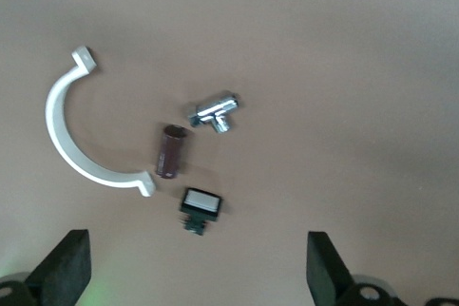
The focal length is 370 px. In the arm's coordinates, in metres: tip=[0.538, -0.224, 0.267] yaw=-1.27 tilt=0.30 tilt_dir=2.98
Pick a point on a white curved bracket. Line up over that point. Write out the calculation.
White curved bracket: at (60, 131)
Where the gripper would land: (245, 82)
Offset right in the image ≈ -0.234 m
Offset up in the image ≈ -0.067 m
Image right, in the arm's axes = (cos(yaw), sin(yaw)) = (cos(-1.27), sin(-1.27)) = (0.296, -0.955)
Image up, in the arm's axes = (-sin(yaw), cos(yaw)) = (0.955, 0.296)
Move = offset right × image right + offset up × image up = -0.234 × (0.296, -0.955) + (-0.067) × (0.955, 0.296) = (-0.133, 0.204) m
Target = tip + move = (0.538, -0.224) + (-0.133, 0.204) = (0.405, -0.020) m
Distance to move = √((-0.133)² + 0.204²) = 0.244 m
Already lined up (within 0.02 m)? 0.244 ≥ 0.02, so no
